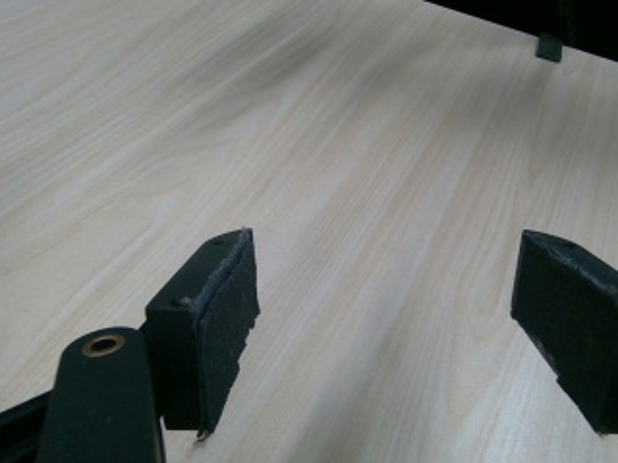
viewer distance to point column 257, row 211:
218 mm.
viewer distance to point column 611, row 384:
66 mm.
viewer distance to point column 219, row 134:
254 mm.
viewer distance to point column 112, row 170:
232 mm.
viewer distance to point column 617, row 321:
65 mm.
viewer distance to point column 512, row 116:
279 mm.
